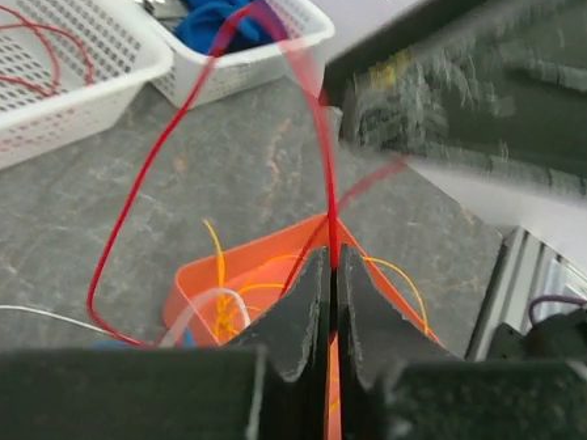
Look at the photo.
Give me the depth of the point at (531, 62). Answer: Roughly 10.0cm
Depth of the point at (173, 108) from the viewer? Answer: Roughly 61.2cm
So how far away from us is the point at (227, 72) in this picture? Answer: Roughly 57.3cm
Give me the range from the camera to the point at (229, 237). Answer: Roughly 52.5cm
Estimate how far from the lens the point at (66, 117) is. Answer: Roughly 44.6cm
Is the point at (165, 89) set back farther from the camera than the point at (510, 26)? Return a boolean. Answer: True
Any idea how far the point at (531, 62) is from the point at (229, 237)? Answer: Roughly 44.2cm
